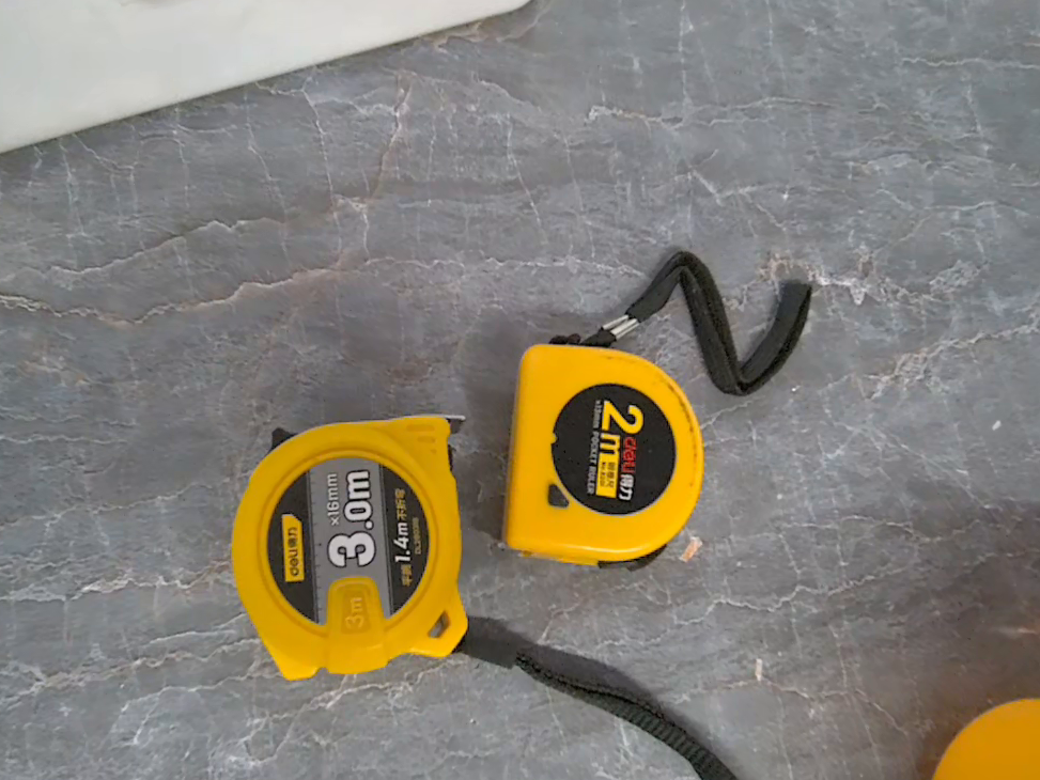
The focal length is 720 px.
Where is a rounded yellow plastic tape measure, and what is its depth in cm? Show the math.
Position in the image: (344, 521)
Edges: (233, 559), (460, 538)
Apparent size = sqrt((460 - 233)^2 + (559 - 538)^2) = 228 px
Actual size: about 5.6 cm
Distance = focal length * actual size / apparent size = 720 * 5.6 / 228 = 17.7 cm
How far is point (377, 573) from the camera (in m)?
0.18
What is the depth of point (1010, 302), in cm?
25.5
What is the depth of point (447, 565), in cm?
18.4
